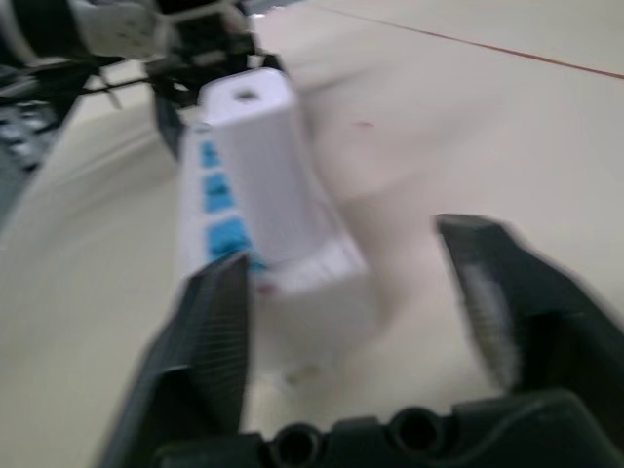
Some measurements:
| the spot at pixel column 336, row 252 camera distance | 11.3 centimetres |
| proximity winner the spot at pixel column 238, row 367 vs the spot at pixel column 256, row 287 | the spot at pixel column 238, row 367 |
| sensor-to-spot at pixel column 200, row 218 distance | 13.8 centimetres |
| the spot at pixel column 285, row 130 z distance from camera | 9.5 centimetres |
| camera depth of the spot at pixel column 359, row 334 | 11.8 centimetres |
